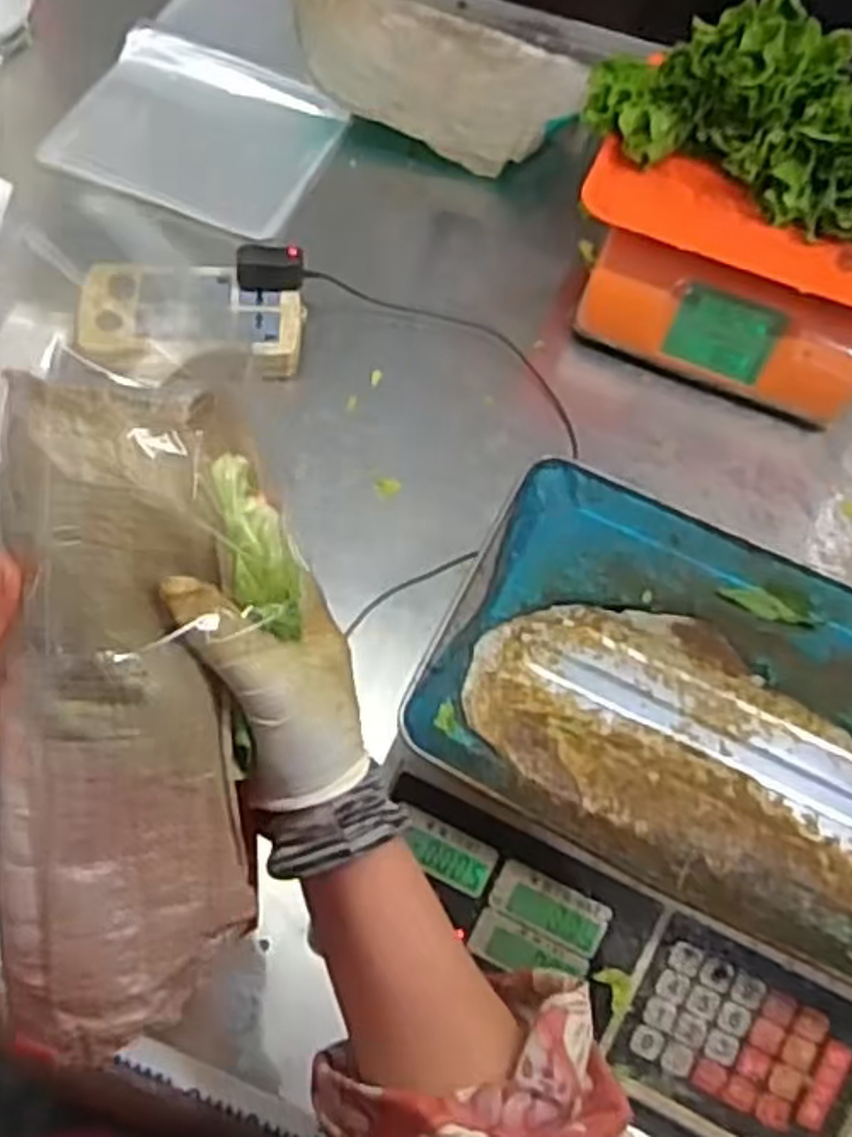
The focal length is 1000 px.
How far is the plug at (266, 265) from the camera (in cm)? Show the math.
Edge pixels: (235, 268), (305, 268)
True span ≈ 5.9 cm
Apparent span = 305 - 235 = 70 px
Distance = focal length × true span / apparent span = 1000 × 5.9 / 70 = 84.3 cm
